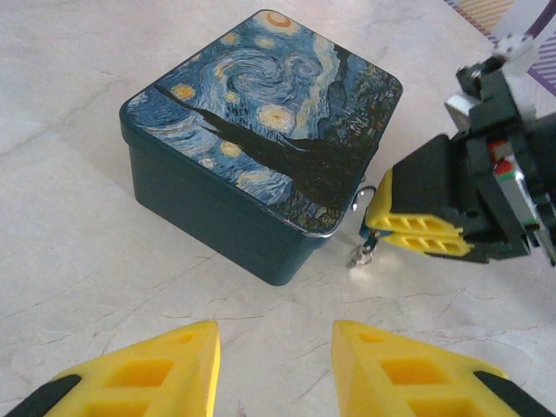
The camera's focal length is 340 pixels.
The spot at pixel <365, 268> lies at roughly 25cm from the camera.
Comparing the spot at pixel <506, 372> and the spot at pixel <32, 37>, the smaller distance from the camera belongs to the spot at pixel <506, 372>.
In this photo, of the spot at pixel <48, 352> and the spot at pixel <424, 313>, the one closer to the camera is the spot at pixel <48, 352>.
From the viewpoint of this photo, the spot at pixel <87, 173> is 23cm away.
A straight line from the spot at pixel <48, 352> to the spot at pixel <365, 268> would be 20cm long.
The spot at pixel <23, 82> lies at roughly 26cm from the camera.
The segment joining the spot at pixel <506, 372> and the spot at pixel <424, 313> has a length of 7cm.
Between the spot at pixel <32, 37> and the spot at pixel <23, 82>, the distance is 6cm.
